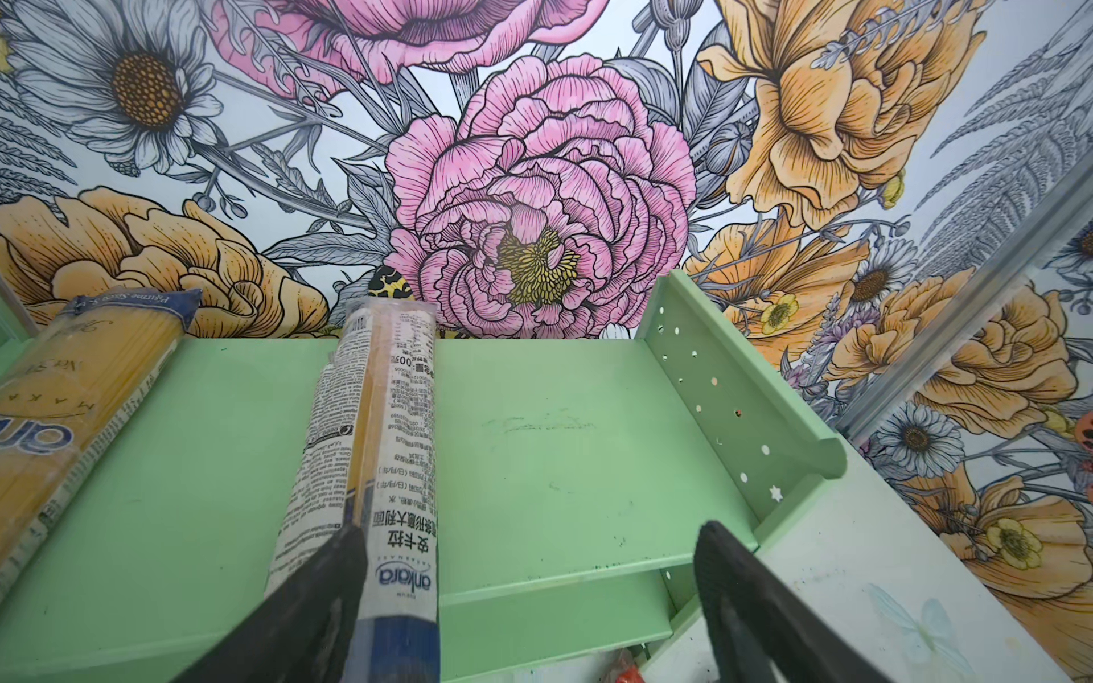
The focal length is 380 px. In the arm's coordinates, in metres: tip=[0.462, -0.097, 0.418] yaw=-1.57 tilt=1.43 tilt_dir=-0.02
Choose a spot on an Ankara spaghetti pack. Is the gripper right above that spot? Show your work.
Ankara spaghetti pack: at (379, 450)
Spot straight below the gripper: below the picture
Gap right in the picture ~ -0.070 m
Gap up in the picture ~ 0.091 m
Picture right, in the arm's axes = (cos(yaw), sin(yaw)) = (cos(-1.57), sin(-1.57)) = (0.001, -1.000)
Picture up, in the arm's axes = (-sin(yaw), cos(yaw)) = (1.000, 0.001)
Move = gap right * picture right + gap up * picture up = -0.070 * (0.001, -1.000) + 0.091 * (1.000, 0.001) = (0.091, 0.070) m
Target = tip + move = (0.462, -0.097) + (0.091, 0.070) = (0.553, -0.027) m
Length of the move = sqrt(0.091**2 + 0.070**2) = 0.115 m
Lined up (within 0.02 m)? 0.115 >= 0.02, so no
